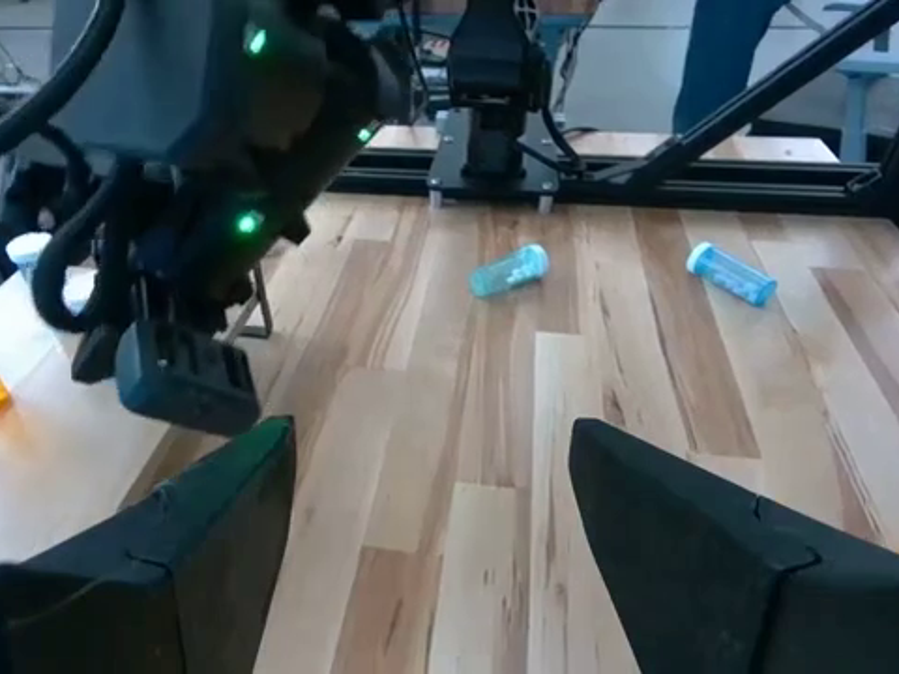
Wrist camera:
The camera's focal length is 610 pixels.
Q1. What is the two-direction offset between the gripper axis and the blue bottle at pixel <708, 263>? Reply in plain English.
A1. It's 24.2 cm to the right and 4.9 cm down.

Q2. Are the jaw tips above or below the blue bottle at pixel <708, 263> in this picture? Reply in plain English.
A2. The jaw tips appear below the blue bottle at pixel <708, 263> in the picture.

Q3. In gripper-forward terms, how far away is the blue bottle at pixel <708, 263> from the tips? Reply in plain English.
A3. It's 37.6 cm.

